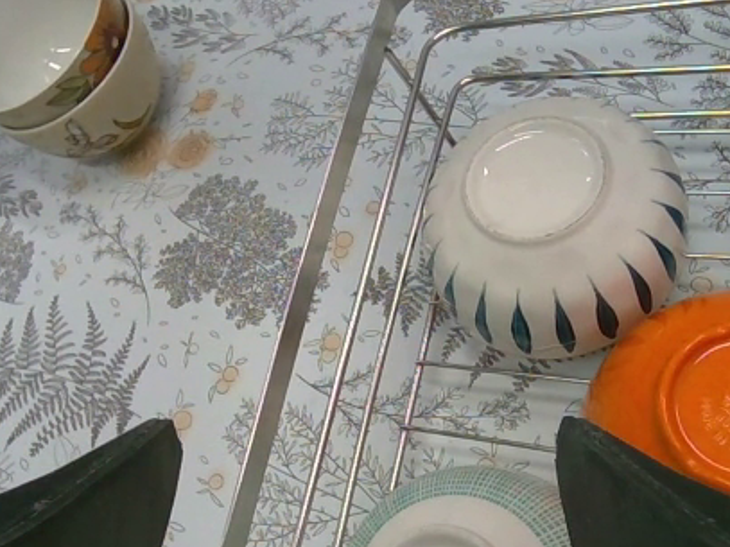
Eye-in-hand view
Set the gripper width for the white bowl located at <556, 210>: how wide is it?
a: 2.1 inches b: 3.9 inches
b
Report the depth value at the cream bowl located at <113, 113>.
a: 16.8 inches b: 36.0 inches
a
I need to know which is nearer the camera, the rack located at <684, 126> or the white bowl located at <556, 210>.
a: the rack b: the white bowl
b
